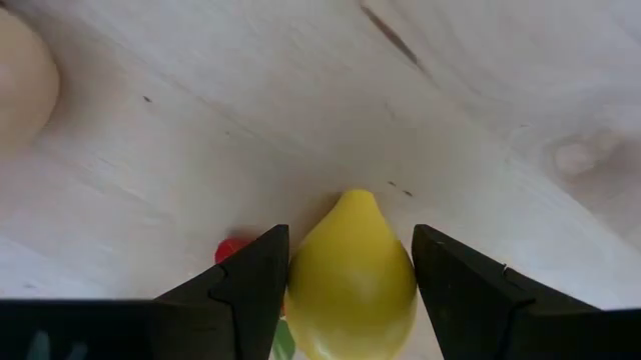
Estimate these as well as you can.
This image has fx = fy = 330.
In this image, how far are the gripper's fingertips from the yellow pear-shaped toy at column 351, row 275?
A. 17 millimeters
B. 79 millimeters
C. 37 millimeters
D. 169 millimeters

A. 17 millimeters

